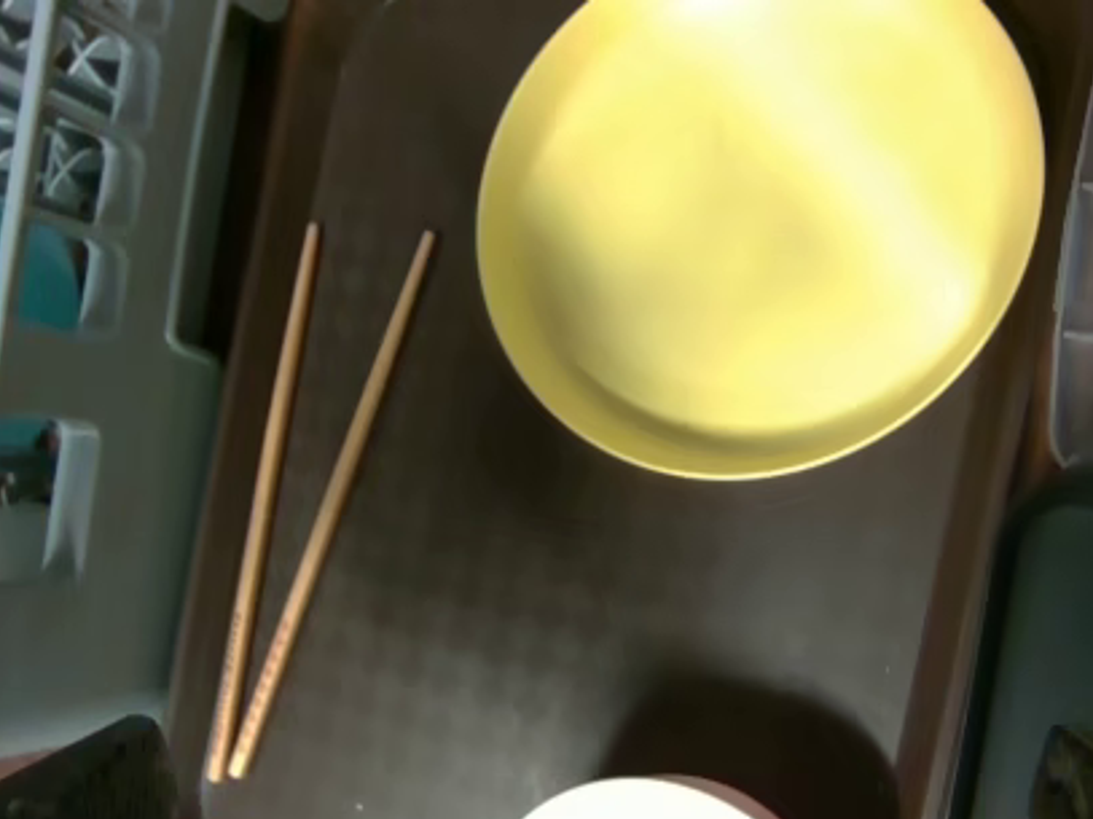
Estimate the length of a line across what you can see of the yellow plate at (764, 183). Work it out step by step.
Actual size ≈ 18.5 cm
Opposite edges: (479, 238), (1032, 238)
Size in pixels = 1032 − 479 = 553 px
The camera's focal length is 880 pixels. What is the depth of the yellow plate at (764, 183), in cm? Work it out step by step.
Distance = focal length × actual size ÷ size in pixels = 880 × 18.5 ÷ 553 = 29.4 cm
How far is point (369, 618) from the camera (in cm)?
35.0
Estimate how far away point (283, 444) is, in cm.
36.8
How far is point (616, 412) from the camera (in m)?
0.310
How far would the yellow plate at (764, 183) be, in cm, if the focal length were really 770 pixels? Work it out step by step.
Distance = focal length × actual size ÷ size in pixels = 770 × 18.5 ÷ 553 = 25.8 cm
